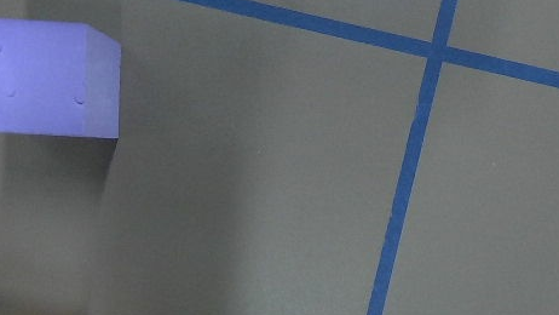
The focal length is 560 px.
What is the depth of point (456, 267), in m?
0.367
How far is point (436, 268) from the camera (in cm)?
36.7
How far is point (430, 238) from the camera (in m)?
0.366
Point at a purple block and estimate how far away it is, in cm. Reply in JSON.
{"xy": [45, 76], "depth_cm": 29.8}
